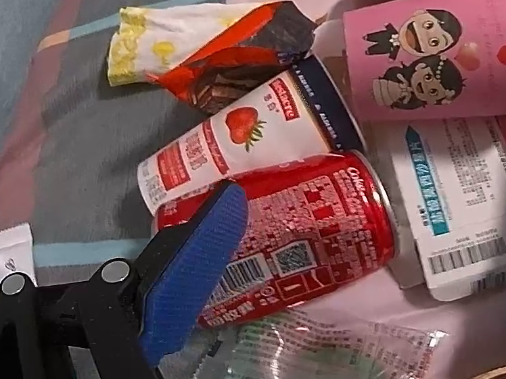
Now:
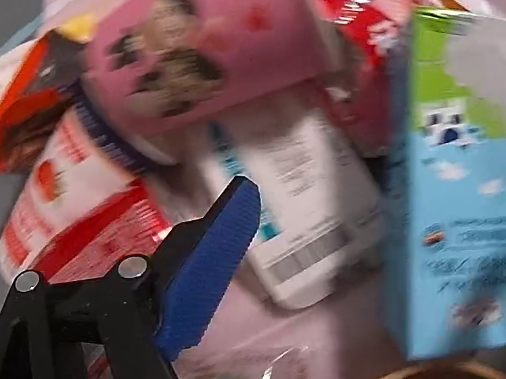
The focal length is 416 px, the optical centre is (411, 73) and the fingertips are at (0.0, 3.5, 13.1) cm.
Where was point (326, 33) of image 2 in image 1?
out of view
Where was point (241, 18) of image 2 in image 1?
[491, 50]
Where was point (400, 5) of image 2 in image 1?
out of view
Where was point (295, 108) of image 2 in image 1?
[486, 136]
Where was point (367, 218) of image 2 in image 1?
out of view
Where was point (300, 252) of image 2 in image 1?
[460, 252]
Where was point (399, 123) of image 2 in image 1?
out of view
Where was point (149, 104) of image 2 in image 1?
[390, 92]
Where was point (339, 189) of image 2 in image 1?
[505, 210]
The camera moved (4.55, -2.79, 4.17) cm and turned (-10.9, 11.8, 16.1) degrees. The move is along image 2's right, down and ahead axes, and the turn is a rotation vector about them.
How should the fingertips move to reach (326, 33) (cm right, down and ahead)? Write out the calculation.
Same point in image 1: out of view, so can't triangulate
Depth ≈ 13.7 cm
Right of the camera = (x − centre x) × depth ÷ focal length = (326 − 411) × 13.7 ÷ 416 = -2.8 cm
Down from the camera = (y − centre y) × depth ÷ focal length = (33 − 73) × 13.7 ÷ 416 = -1.3 cm
Offset = (right, down, depth) − fingertips = (-2.8, -1.3, 13.7) − (0.0, 3.5, 13.1) = (-2.8, -4.8, 0.6) cm
Would closing now pinch that exact spot? no
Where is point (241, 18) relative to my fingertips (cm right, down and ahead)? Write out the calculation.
Same point in image 1: (491, 50)
Lens distortion: too large to triangulate
Depth ≈ 12.6 cm
Right of the camera ≈ -5.5 cm
Down from the camera ≈ -1.8 cm
Offset = (right, down, depth) − fingertips = (-5.5, -1.8, 12.6) − (0.0, 3.5, 13.1) = (-5.5, -5.3, -0.5) cm
Would closing now pinch that exact spot? no
